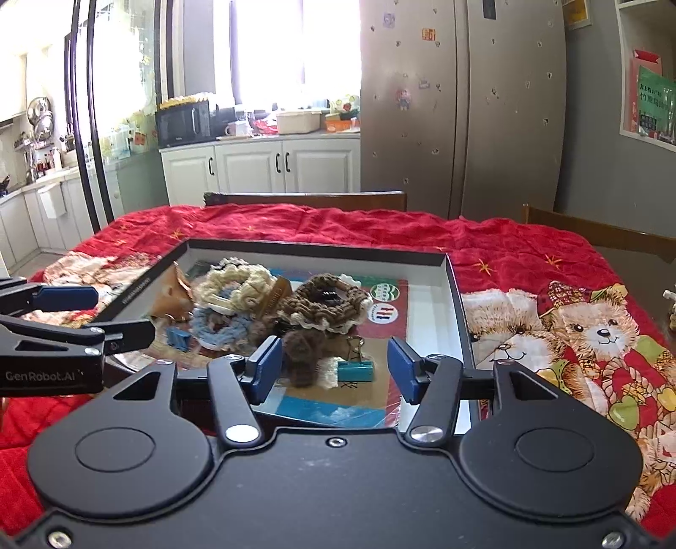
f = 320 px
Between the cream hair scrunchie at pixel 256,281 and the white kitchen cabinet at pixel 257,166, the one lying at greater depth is the white kitchen cabinet.
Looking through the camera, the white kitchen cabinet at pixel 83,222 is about 197.8 cm away.
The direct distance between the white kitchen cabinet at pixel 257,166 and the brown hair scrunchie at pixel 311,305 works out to 169.6 cm.
